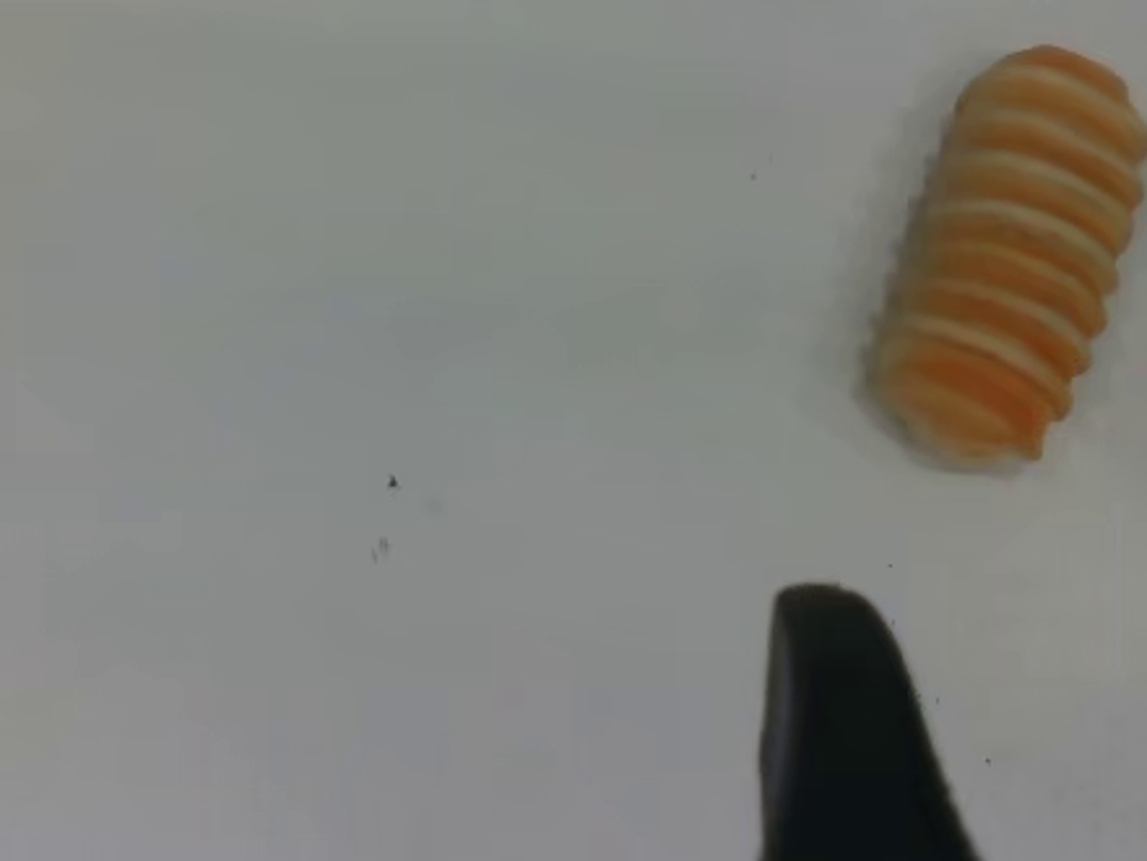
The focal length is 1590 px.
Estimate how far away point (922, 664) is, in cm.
47.1
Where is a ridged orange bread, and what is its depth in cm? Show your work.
Pixel: (1020, 235)
Opposite edges: (917, 221), (1108, 290)
Span in the image = √((1108 - 917)² + (290 - 221)²) = 203 px
True span ≈ 6.0 cm
Depth = focal length × true span / span in the image = 1590 × 6.0 / 203 = 47.0 cm
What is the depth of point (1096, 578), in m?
0.482
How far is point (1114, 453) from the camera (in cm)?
50.0
